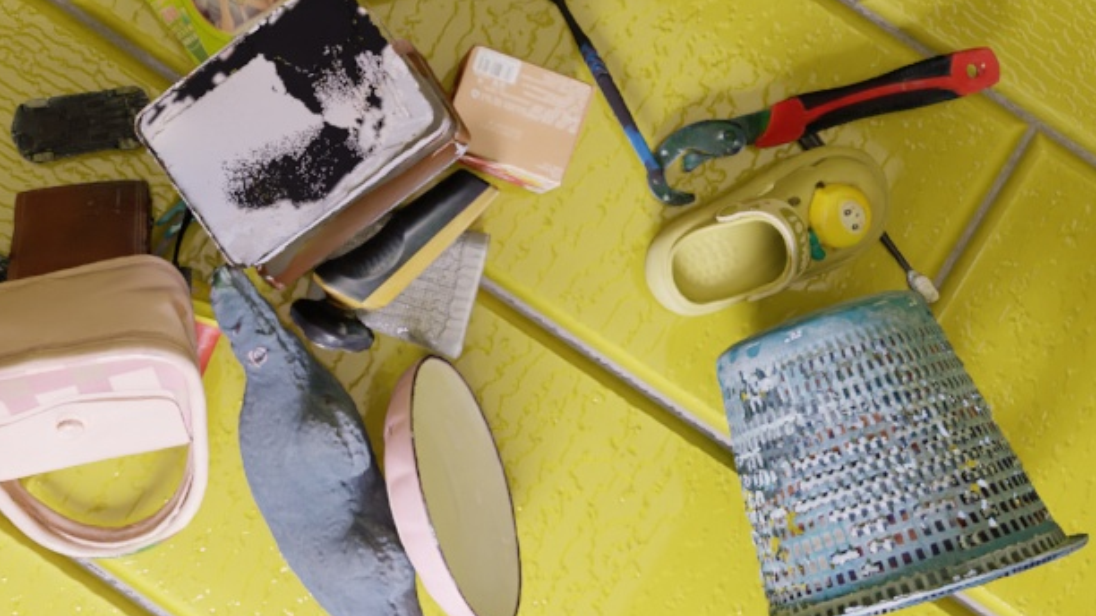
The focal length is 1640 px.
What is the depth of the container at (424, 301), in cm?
118.5
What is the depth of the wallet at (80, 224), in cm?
117.1
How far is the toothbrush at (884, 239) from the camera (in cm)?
123.2
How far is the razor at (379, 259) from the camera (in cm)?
112.2
